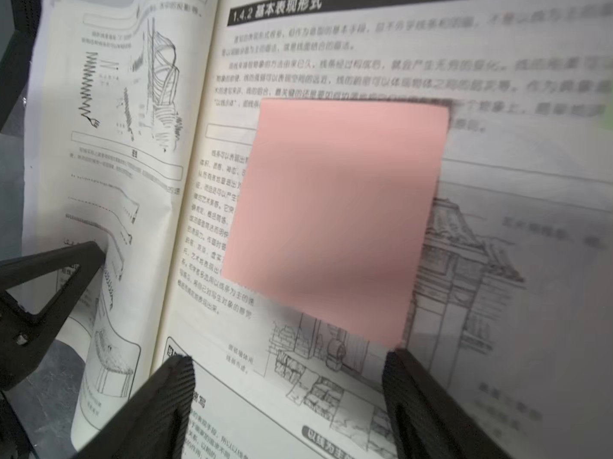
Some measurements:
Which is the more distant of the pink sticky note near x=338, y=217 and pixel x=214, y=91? pixel x=214, y=91
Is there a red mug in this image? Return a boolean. False
